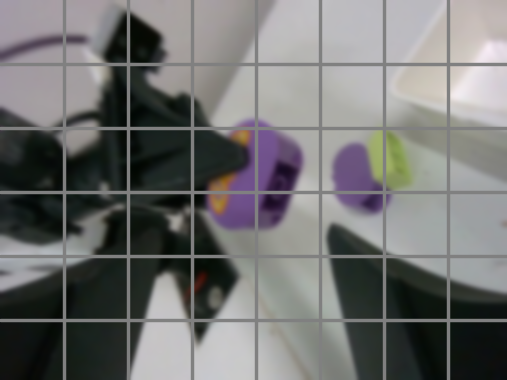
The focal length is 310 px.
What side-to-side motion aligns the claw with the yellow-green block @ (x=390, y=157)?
The off-center distance of the yellow-green block @ (x=390, y=157) from the gripper centerline is 118 mm right.

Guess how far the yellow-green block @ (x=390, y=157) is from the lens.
In this image, the depth of the yellow-green block @ (x=390, y=157) is roughly 257 mm.

